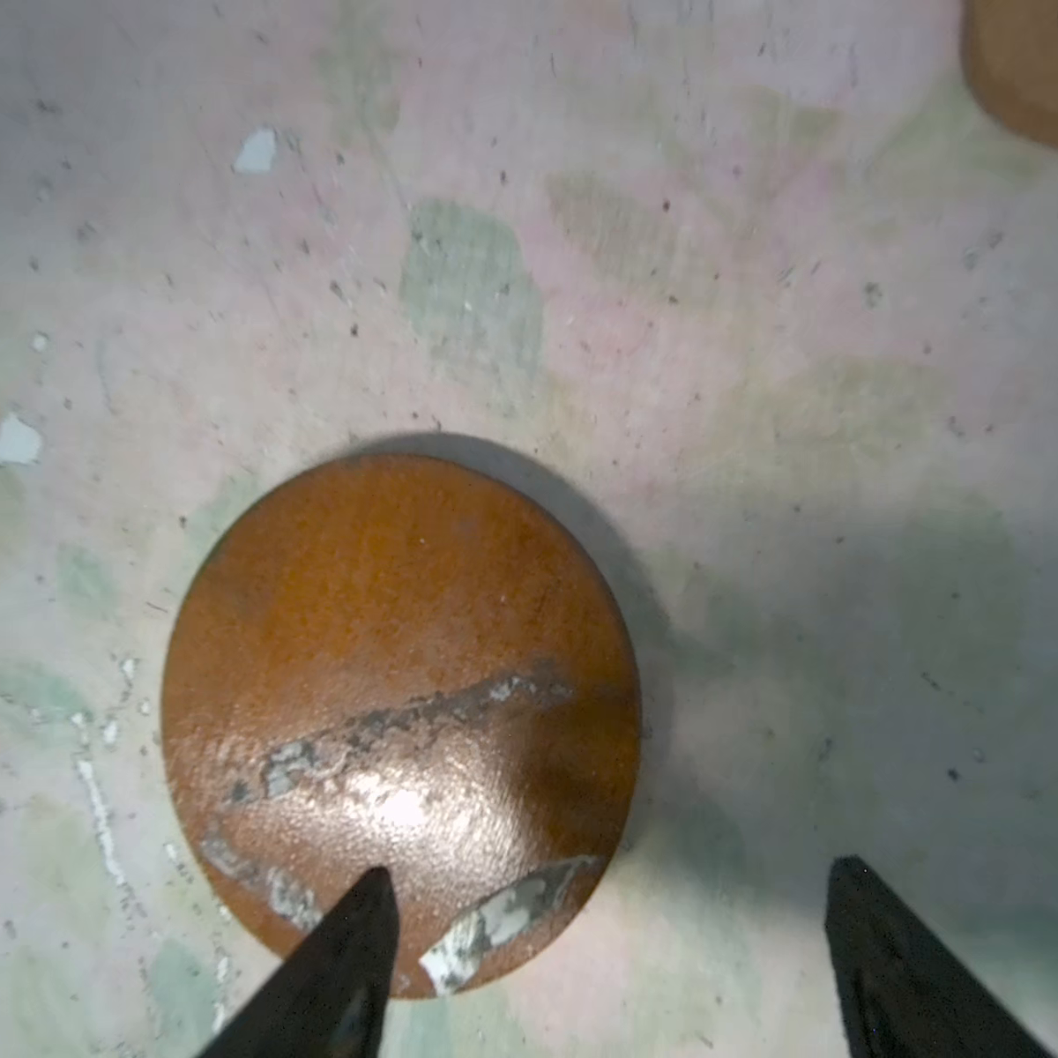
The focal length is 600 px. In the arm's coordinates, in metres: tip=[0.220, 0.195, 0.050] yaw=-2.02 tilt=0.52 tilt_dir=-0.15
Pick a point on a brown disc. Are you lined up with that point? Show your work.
Brown disc: at (400, 674)
Going straight down, the gripper lands at: (626, 808)
Error right in the picture ≈ -0.049 m
Error up in the picture ≈ 0.026 m
Picture right, in the arm's axes = (cos(yaw), sin(yaw)) = (cos(-2.02), sin(-2.02)) = (-0.434, -0.901)
Picture up, in the arm's axes = (-sin(yaw), cos(yaw)) = (0.901, -0.434)
Move = error right * picture right + error up * picture up = -0.049 * (-0.434, -0.901) + 0.026 * (0.901, -0.434) = (0.045, 0.033) m
Target = tip + move = (0.220, 0.195) + (0.045, 0.033) = (0.265, 0.228) m
Length of the move = sqrt(0.045^2 + 0.033^2) = 0.056 m
Lined up (within 0.02 m)? 0.056 >= 0.02, so no
